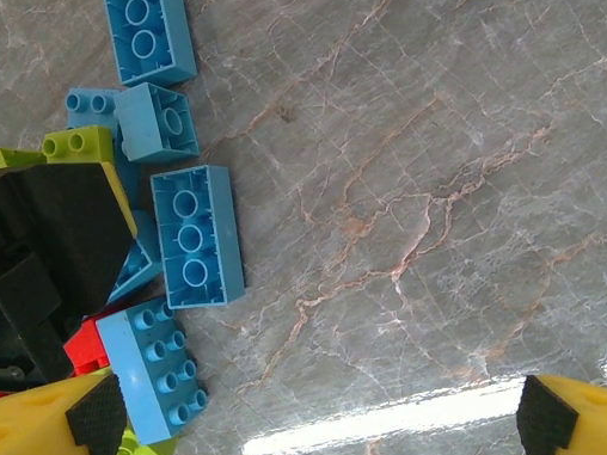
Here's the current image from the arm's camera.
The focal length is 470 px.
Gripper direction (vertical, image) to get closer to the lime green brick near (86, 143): up.
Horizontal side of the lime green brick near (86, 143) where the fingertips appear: right
